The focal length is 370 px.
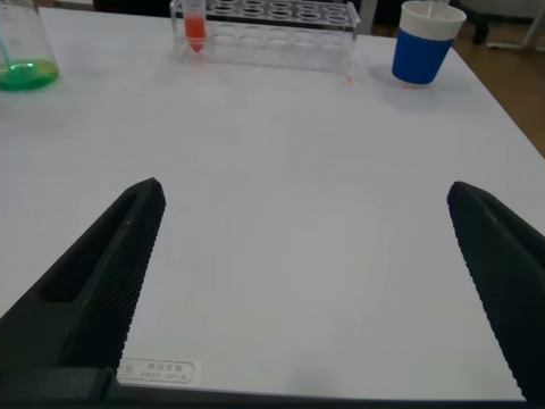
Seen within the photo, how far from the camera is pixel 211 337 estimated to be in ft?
0.75

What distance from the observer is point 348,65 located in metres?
0.51

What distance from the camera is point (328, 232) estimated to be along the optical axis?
29.8cm

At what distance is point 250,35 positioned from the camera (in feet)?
1.75

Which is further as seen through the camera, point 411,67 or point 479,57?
point 479,57

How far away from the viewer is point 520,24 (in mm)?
3113

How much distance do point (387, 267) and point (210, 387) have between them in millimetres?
151

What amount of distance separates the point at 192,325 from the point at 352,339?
0.10 m

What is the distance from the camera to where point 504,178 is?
364 millimetres

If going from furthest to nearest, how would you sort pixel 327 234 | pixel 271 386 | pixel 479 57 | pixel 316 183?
pixel 479 57, pixel 316 183, pixel 327 234, pixel 271 386

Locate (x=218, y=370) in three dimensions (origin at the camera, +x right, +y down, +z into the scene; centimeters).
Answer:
(-3.1, 9.7, 21.3)

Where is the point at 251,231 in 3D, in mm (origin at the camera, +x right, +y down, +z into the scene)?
(-16, 21, 293)

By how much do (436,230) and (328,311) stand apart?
0.421 feet

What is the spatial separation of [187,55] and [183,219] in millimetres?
316

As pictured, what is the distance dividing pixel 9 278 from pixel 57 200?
3.02 inches

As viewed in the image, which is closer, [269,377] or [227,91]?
[269,377]

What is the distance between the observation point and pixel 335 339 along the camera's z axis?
23.2 cm

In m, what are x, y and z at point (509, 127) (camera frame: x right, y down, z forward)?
(0.284, -0.092, 0.435)

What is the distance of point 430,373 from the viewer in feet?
0.72

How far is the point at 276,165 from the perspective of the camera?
14.03 inches

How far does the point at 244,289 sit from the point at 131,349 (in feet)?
0.26

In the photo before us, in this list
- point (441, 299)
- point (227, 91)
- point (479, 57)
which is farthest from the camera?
point (479, 57)
